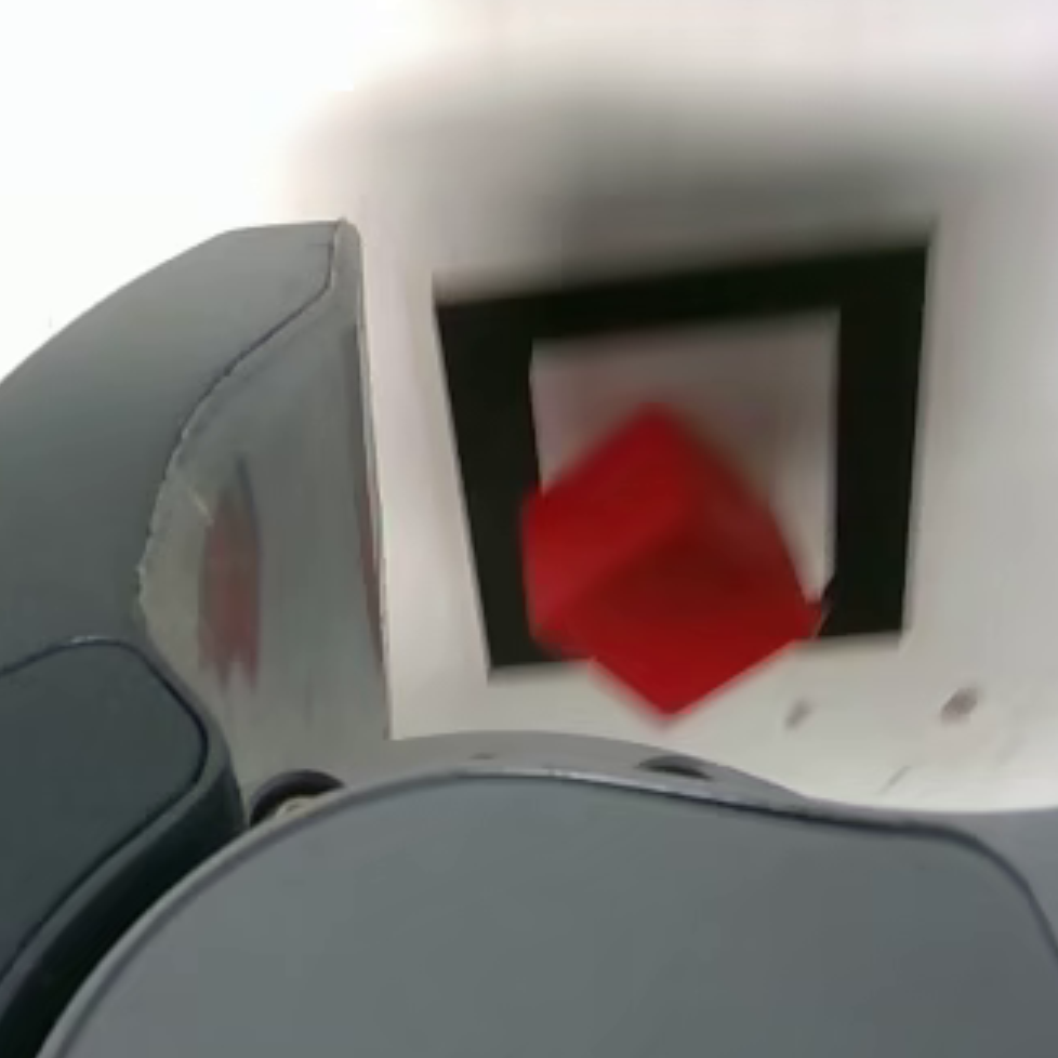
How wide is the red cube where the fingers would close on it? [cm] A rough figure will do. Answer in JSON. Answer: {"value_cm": 5}
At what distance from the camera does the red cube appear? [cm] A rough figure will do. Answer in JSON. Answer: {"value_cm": 24}
